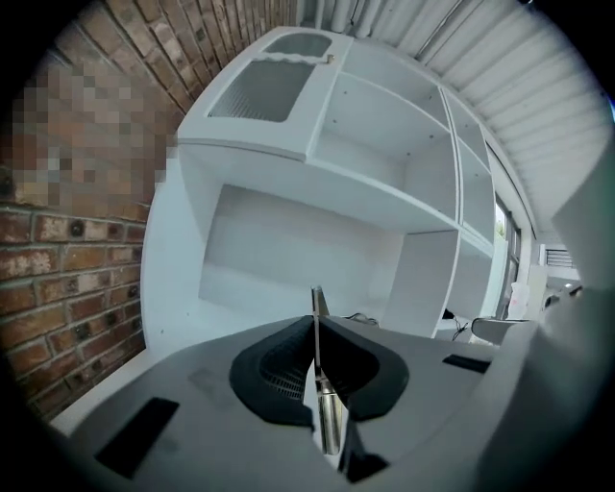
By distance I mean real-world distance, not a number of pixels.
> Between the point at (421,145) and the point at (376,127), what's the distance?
About 177 millimeters.
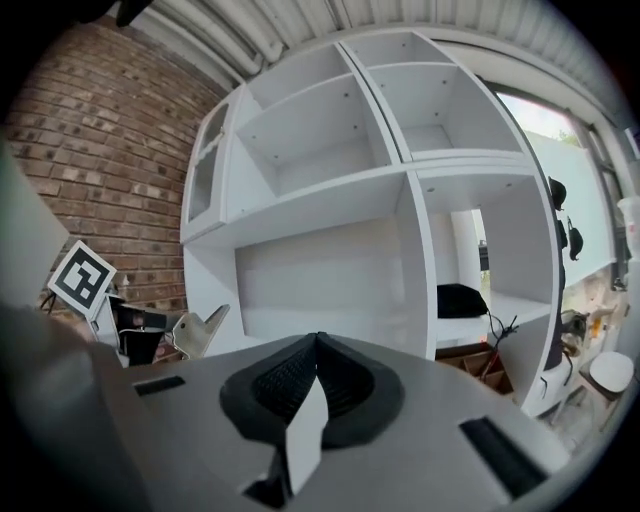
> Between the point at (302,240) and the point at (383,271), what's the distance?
About 345 millimeters.
